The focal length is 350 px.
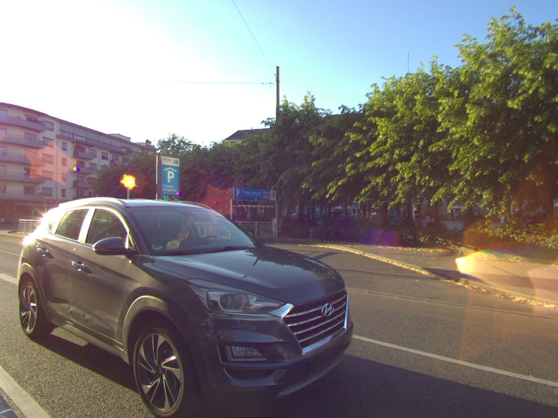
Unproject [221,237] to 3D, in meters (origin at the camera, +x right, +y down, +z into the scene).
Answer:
(-0.70, 0.34, 4.21)

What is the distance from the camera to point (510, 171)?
39.1ft

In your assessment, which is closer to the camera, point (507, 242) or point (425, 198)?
point (507, 242)

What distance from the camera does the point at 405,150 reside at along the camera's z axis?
47.7 ft

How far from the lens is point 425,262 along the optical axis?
11.1m

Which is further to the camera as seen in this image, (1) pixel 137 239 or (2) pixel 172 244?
(1) pixel 137 239

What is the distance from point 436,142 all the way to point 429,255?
18.6 ft

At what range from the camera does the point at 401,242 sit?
52.5ft

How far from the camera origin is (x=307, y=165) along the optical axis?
19.3 m

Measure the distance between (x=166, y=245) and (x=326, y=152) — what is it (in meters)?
14.8

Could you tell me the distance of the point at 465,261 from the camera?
11.4 m

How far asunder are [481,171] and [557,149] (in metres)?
2.42

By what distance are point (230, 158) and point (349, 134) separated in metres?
13.1

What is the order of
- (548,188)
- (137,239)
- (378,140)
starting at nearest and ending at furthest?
(137,239) → (548,188) → (378,140)

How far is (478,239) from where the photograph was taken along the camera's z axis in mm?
13268

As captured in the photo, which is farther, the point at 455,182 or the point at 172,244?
the point at 455,182

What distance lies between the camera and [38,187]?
182 ft

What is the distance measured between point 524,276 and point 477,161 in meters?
4.59

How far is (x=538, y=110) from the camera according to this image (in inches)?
455

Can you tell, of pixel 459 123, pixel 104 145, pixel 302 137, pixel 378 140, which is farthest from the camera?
pixel 104 145

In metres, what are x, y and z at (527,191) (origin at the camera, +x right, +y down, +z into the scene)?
(8.48, -0.60, 12.61)

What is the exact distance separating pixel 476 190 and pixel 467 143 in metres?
1.67

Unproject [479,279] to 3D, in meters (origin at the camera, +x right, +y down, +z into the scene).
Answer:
(4.62, 1.59, 8.47)
